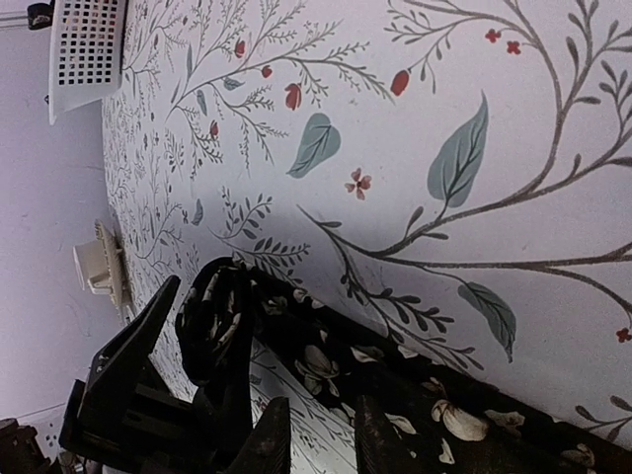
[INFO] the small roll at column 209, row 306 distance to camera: 16.1 cm
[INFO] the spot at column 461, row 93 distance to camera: 8.1 cm
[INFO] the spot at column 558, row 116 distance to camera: 6.4 cm
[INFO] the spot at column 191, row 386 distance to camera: 36.6 cm
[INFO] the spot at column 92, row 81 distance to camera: 35.0 cm
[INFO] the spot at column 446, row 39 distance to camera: 8.0 cm
